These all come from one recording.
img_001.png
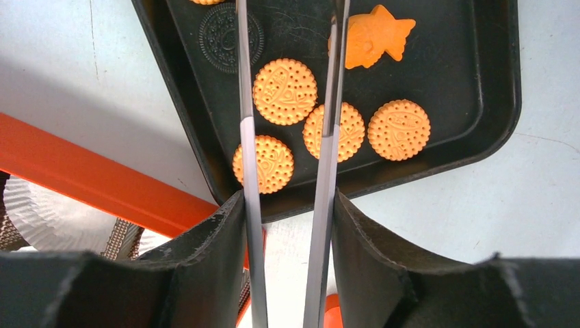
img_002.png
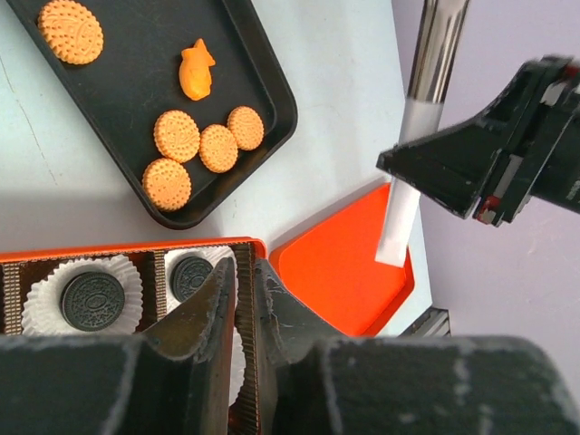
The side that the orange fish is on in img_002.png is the left.
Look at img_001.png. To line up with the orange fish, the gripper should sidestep right.
